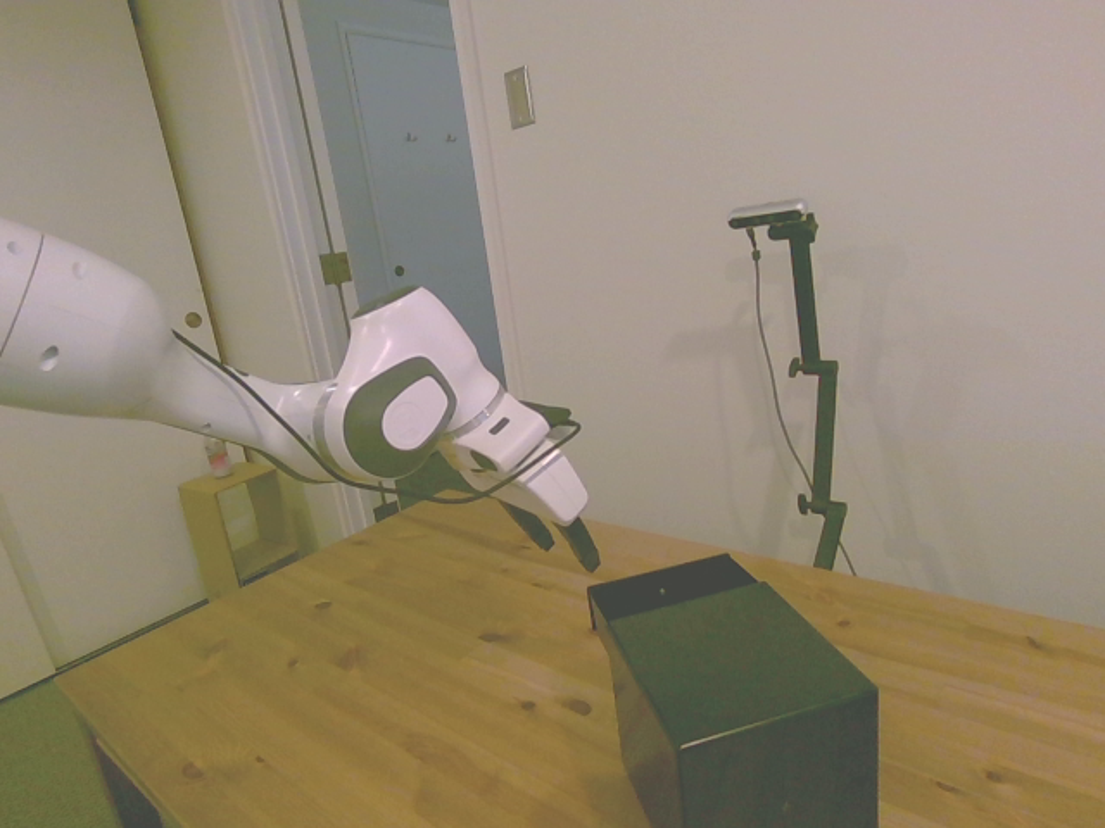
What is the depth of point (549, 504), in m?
0.617
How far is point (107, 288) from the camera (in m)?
0.413
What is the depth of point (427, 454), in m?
0.577
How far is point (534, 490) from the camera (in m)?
0.611
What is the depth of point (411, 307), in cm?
58.9
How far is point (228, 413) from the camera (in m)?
0.572
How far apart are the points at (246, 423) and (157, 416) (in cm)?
7.7
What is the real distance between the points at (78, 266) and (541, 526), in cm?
51.4
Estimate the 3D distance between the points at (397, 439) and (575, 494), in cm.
17.6
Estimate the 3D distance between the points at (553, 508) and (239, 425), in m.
0.283
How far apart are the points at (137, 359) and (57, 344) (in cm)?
4.4
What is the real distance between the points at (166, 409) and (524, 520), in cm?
38.3
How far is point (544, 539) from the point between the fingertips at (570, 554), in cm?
4.2
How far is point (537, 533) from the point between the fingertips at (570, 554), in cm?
4.7
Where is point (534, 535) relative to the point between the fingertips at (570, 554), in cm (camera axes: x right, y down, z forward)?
-4.1, -1.8, 1.8
